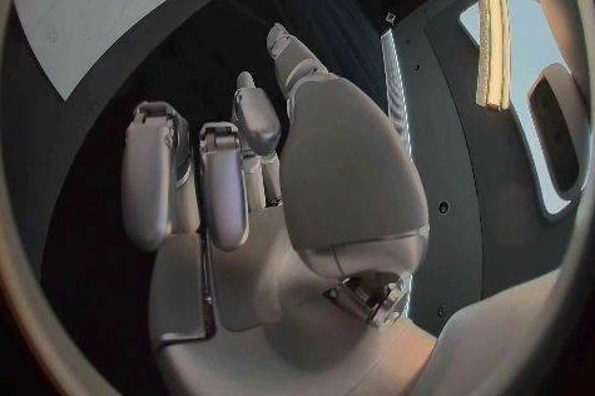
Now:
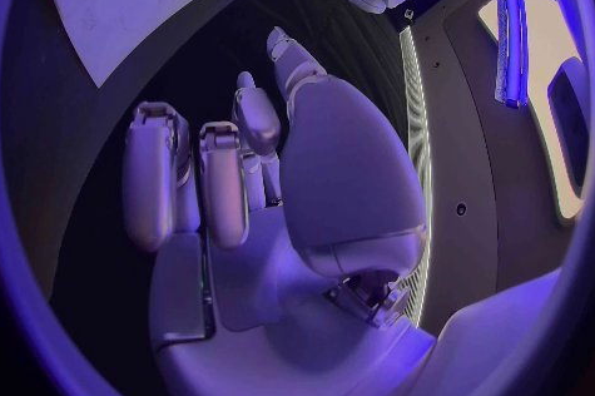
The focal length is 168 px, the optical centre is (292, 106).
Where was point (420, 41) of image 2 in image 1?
[401, 45]
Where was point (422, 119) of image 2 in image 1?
[403, 122]
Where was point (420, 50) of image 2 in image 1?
[401, 54]
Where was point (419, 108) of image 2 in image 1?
[400, 111]
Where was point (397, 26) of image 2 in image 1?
[379, 30]
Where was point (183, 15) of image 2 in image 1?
[152, 20]
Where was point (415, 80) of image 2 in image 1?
[396, 84]
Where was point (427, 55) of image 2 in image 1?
[408, 59]
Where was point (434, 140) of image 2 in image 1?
[415, 143]
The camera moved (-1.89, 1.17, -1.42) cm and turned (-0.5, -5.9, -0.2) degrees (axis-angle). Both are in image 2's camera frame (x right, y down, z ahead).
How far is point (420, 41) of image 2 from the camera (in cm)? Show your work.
In image 1: (401, 45)
Lens distortion: too large to triangulate
Depth by eye ~ 195.4 cm
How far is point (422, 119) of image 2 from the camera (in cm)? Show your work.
In image 1: (403, 122)
Lens distortion: too large to triangulate
Depth by eye ~ 137.0 cm
